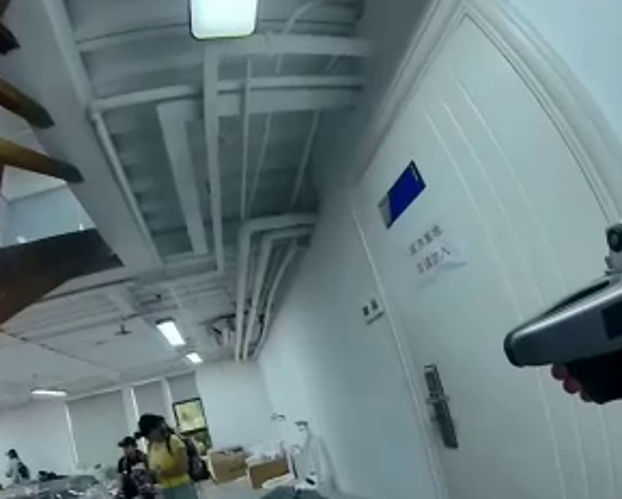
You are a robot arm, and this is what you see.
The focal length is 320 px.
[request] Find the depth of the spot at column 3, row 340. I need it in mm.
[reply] 2689 millimeters
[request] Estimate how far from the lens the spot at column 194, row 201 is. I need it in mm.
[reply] 1790 millimeters
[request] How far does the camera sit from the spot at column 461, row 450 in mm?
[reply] 1034 millimeters
